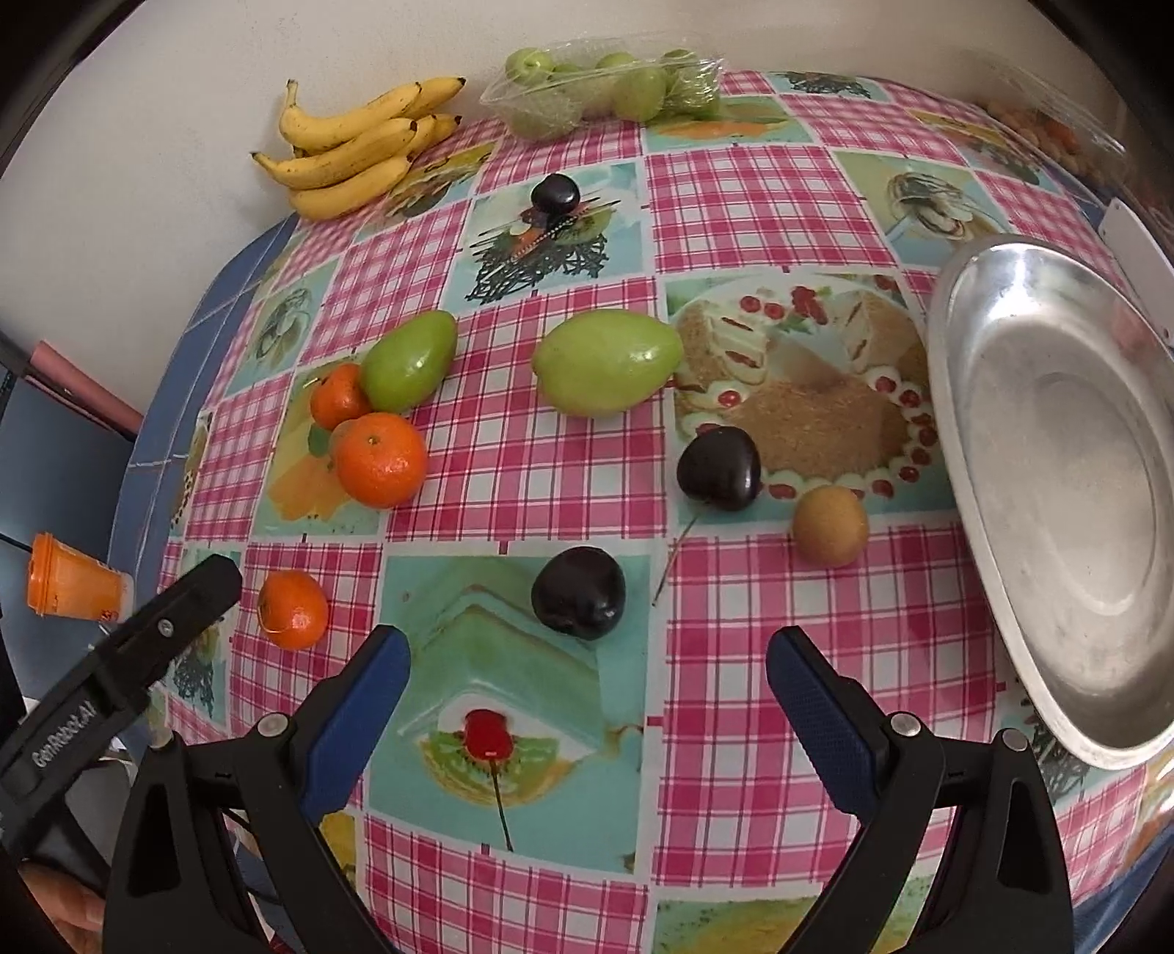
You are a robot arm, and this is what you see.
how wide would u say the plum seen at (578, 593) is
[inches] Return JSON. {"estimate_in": 1.1}
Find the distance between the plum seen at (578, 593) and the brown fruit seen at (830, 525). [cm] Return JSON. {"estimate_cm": 7.9}
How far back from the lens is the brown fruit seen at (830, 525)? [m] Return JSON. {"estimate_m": 0.119}
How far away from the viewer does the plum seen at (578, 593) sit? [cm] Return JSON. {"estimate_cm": 13.5}
